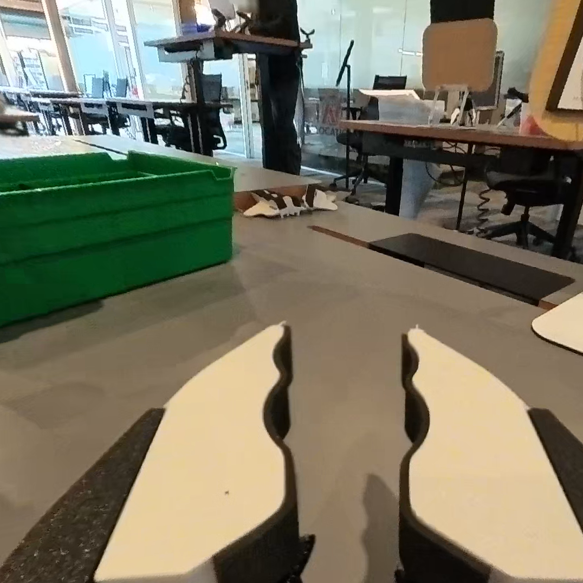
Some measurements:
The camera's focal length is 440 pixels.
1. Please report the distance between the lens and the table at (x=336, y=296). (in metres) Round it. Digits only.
0.5
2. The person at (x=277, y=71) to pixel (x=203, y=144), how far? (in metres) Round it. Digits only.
1.1
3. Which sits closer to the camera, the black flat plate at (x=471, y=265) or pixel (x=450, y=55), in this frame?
black flat plate at (x=471, y=265)
